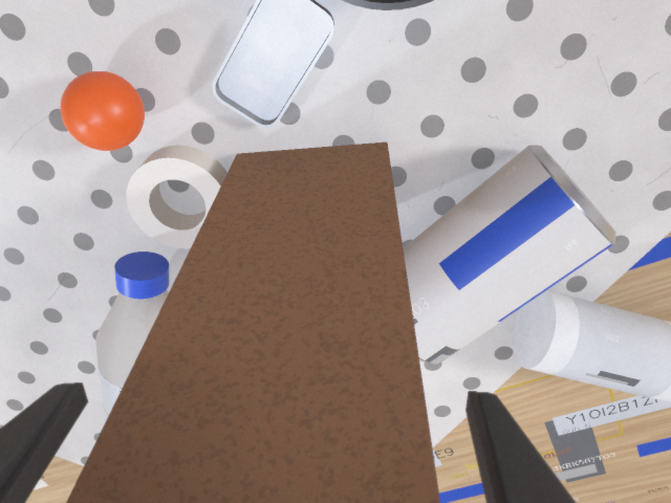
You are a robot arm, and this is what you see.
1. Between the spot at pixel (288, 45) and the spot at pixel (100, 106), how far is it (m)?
0.097
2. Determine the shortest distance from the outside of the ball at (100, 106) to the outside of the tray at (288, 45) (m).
0.037
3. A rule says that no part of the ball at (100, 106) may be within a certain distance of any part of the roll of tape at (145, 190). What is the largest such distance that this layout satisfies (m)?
0.013
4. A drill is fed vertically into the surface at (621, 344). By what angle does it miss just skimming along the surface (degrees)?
48
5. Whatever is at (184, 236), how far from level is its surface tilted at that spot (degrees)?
0
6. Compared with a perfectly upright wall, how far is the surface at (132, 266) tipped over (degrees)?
0
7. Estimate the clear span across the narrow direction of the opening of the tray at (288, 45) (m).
0.036
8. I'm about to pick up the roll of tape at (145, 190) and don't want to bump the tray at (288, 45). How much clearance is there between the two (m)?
0.034
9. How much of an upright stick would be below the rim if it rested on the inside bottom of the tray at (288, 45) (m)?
0.008
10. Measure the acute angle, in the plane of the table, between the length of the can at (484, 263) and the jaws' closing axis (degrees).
45
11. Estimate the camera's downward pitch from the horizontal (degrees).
58
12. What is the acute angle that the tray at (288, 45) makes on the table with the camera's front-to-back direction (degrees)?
31
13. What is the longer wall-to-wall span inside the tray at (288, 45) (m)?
0.064
